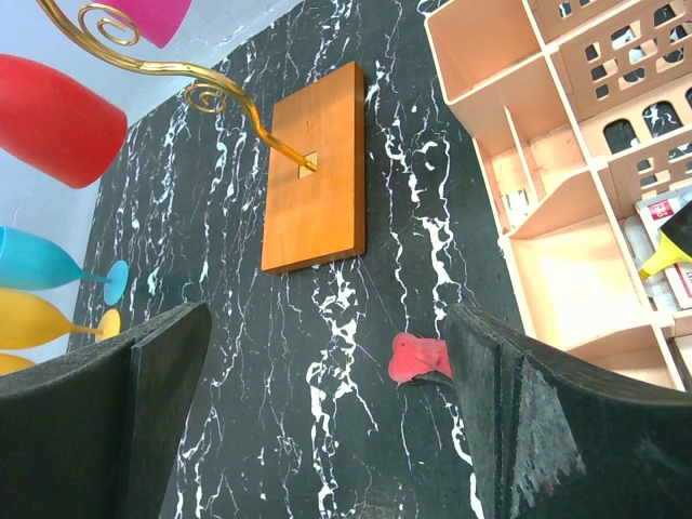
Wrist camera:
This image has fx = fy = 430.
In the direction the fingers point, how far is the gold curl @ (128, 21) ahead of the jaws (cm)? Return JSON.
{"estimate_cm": 25.8}
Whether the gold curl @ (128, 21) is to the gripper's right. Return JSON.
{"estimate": false}
